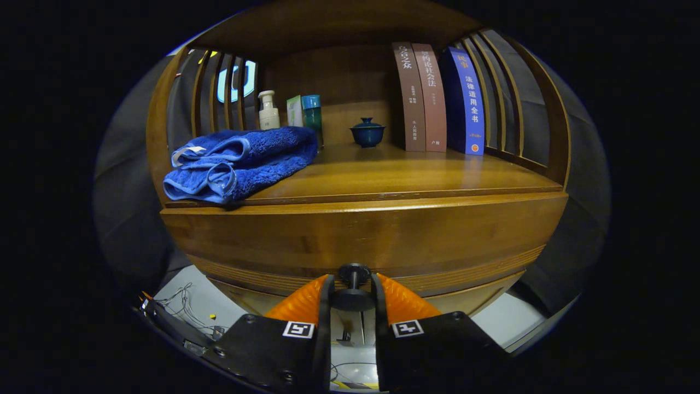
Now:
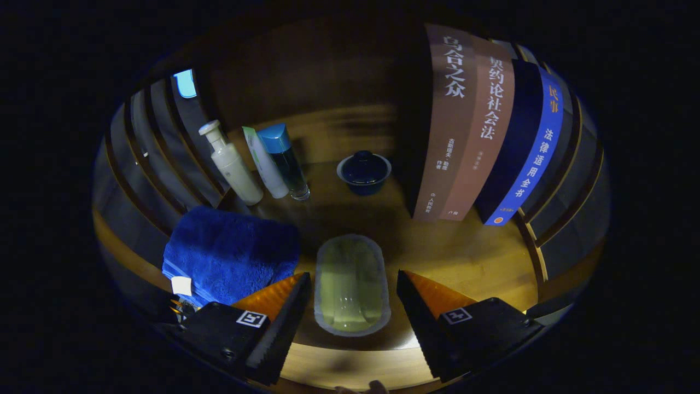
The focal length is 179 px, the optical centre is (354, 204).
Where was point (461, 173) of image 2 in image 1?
[427, 106]
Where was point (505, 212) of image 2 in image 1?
[475, 138]
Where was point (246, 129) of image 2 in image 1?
[289, 100]
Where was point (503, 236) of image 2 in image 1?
[484, 158]
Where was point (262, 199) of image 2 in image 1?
hidden
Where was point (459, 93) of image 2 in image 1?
[409, 66]
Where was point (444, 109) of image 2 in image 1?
[404, 74]
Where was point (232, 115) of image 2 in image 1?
hidden
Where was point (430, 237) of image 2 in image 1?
[421, 154]
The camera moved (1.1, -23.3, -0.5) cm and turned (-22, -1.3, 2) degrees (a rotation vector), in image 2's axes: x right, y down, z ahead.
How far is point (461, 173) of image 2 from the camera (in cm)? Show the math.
Same point in image 1: (427, 106)
Lens distortion: too large to triangulate
Depth ≈ 15.4 cm
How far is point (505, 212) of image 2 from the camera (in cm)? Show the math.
Same point in image 1: (475, 138)
Lens distortion: too large to triangulate
Depth ≈ 17.2 cm
